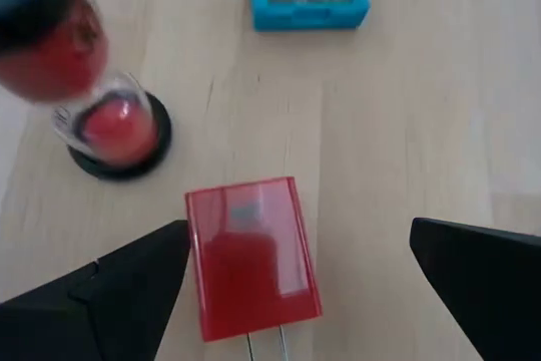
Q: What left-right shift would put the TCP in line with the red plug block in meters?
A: 0.019 left
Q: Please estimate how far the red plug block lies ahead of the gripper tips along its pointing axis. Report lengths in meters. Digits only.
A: 0.009
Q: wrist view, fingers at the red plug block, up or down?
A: down
